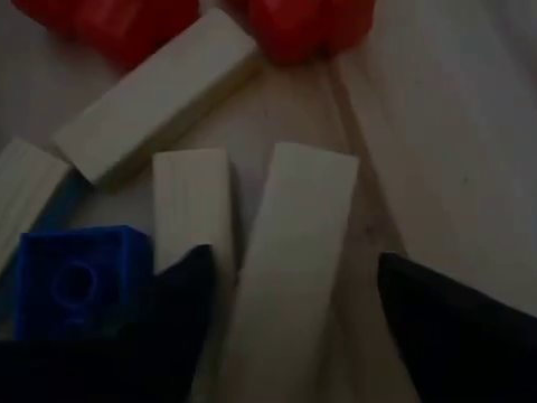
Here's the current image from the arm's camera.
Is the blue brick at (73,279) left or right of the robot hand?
Left.
